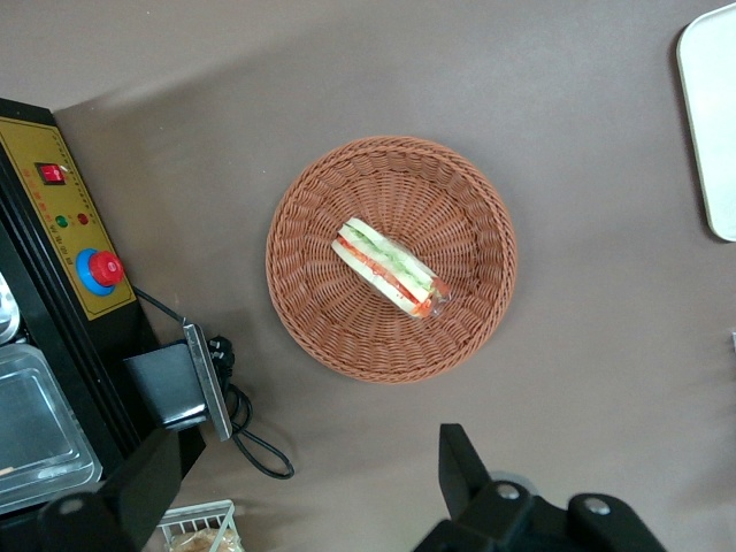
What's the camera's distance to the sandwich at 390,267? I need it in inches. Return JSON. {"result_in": 19}
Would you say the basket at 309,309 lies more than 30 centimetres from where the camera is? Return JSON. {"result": true}
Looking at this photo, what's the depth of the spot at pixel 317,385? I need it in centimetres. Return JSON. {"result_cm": 62}
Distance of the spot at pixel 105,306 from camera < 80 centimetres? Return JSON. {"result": true}
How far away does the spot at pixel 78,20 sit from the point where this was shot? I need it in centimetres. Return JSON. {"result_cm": 53}
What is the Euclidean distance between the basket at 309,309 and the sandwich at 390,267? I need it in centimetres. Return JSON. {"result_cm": 14}
